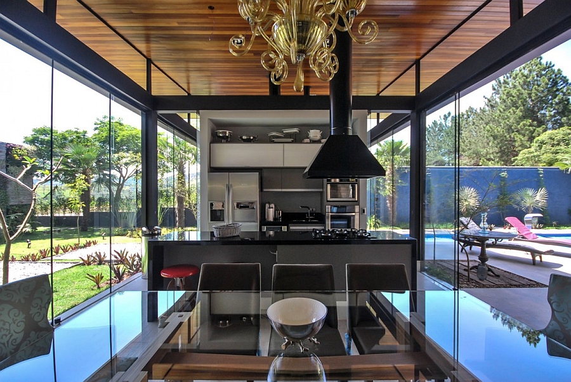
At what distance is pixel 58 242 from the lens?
2.59 meters

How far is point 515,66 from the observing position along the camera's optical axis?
2711 mm

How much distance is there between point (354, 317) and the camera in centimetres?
160

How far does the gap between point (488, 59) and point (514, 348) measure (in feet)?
9.44

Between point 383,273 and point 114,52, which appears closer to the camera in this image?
point 383,273

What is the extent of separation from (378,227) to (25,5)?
6108mm

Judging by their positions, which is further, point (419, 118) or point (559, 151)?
point (419, 118)

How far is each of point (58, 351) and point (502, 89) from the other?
496cm

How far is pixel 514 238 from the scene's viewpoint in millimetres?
3660

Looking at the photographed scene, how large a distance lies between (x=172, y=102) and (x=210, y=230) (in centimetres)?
241

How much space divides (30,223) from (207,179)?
2.61 meters

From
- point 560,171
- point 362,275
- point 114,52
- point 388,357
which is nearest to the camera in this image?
point 388,357

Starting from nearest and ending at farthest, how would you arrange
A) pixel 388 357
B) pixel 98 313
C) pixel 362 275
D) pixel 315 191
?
pixel 388 357 → pixel 98 313 → pixel 362 275 → pixel 315 191

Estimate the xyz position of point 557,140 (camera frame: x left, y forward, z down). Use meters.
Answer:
(-2.95, 2.71, -0.55)

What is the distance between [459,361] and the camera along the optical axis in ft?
3.68

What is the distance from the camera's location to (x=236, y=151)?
477 cm

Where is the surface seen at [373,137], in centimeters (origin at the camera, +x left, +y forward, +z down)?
(-204, 582, -125)

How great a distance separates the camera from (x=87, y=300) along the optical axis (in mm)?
3082

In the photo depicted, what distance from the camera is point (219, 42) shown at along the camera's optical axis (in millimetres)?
3324

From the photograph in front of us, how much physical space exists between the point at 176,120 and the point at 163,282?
341 cm

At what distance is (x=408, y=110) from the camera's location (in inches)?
175

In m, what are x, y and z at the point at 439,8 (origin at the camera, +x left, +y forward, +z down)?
(-1.68, 2.73, -1.99)
